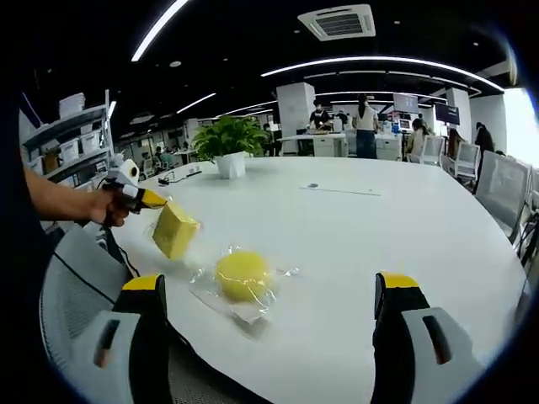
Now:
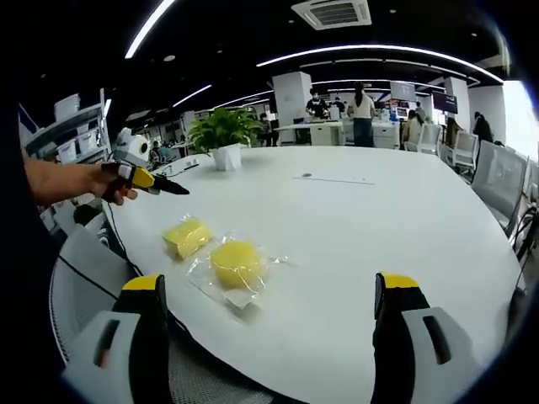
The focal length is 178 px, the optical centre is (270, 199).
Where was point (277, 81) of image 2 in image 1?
[281, 91]
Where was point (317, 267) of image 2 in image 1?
[328, 279]
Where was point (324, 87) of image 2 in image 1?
[327, 99]
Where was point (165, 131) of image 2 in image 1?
[168, 137]
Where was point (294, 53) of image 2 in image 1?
[298, 64]
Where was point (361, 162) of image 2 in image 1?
[366, 173]
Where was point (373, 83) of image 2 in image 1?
[376, 95]
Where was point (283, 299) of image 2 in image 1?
[294, 313]
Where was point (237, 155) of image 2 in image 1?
[242, 163]
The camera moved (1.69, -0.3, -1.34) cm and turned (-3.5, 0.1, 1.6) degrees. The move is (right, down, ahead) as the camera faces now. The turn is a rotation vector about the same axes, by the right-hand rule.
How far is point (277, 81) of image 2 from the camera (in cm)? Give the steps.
Same point in image 1: (281, 91)
Lens distortion: too large to triangulate
Estimated depth ≈ 477.9 cm
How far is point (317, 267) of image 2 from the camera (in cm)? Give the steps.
Same point in image 1: (328, 279)
Lens distortion: too large to triangulate
Estimated depth ≈ 26.5 cm
